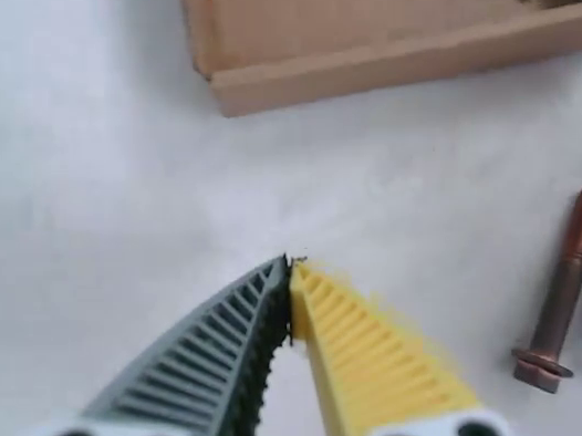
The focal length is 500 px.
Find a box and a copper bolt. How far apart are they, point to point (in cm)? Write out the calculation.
Box: at (310, 6), depth ≈ 20.0 cm
Copper bolt: at (539, 369), depth ≈ 17.2 cm
Gap across the image ≈ 15.6 cm
Depth gap = 20.0 − 17.2 = 2.8 cm
Distance = √(gap across the image² + depth gap²) = √(15.6² + 2.8²) = 15.8 cm
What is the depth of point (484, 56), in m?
0.184
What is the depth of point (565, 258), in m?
0.183
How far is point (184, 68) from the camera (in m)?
0.192
